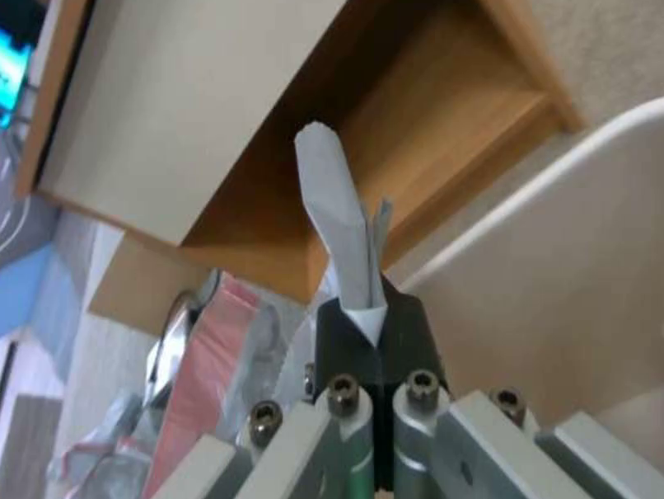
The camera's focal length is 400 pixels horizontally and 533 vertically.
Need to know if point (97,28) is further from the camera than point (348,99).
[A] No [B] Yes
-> [A]
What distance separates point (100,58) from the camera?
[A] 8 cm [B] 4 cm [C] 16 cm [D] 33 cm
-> [D]
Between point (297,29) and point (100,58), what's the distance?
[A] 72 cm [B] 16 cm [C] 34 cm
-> [B]
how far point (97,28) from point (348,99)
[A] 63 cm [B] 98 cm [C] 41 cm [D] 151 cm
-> [C]
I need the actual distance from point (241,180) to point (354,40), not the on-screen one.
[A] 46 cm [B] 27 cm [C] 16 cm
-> [B]
